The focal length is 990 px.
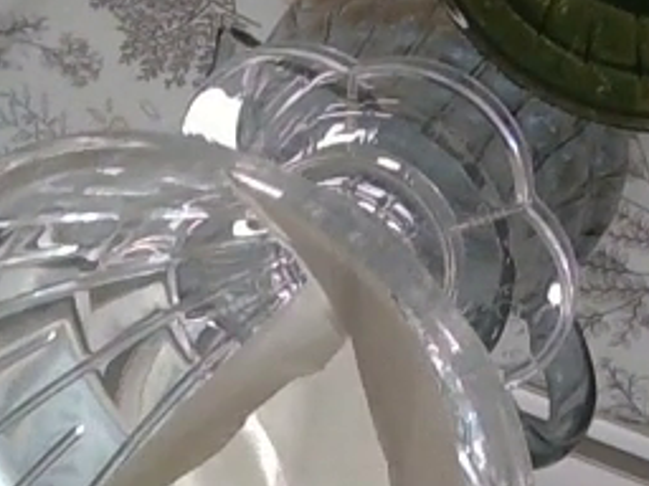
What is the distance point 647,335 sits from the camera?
30.4 centimetres

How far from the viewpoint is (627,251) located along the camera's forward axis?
0.295 meters

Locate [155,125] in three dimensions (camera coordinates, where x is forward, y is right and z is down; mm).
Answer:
(334, -56, -40)

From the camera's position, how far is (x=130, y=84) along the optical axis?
13.04 inches

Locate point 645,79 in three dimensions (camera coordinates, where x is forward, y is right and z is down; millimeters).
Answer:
(202, 67, -34)

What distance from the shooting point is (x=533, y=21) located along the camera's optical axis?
0.673 ft

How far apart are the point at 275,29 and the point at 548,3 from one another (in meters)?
0.113

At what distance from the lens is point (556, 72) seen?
0.200m

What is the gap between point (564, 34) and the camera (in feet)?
0.677

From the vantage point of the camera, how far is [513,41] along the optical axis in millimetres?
200

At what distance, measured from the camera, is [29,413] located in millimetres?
146

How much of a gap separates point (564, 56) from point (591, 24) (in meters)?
0.014

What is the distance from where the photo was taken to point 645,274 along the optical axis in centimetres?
29.6

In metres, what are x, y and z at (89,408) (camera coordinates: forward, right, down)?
(0.147, -0.034, 0.024)
